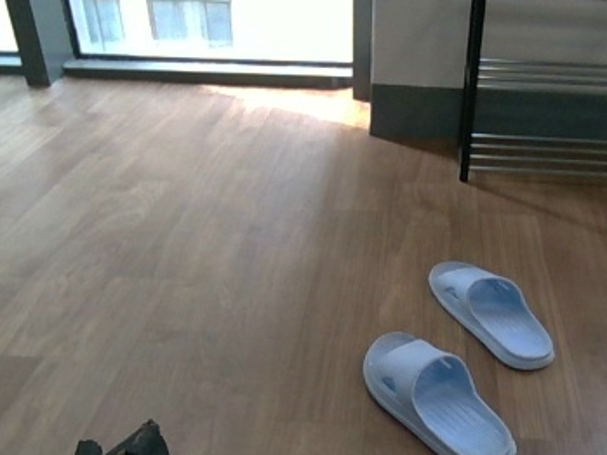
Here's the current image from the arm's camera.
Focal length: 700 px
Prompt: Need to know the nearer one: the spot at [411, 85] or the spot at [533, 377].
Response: the spot at [533, 377]

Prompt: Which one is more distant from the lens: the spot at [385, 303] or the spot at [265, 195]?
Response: the spot at [265, 195]

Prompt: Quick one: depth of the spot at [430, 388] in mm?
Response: 752 mm

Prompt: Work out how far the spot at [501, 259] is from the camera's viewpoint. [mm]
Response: 1097 mm

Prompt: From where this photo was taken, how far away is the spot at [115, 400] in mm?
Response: 852 mm

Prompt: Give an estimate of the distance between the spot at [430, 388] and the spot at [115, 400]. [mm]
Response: 382 mm

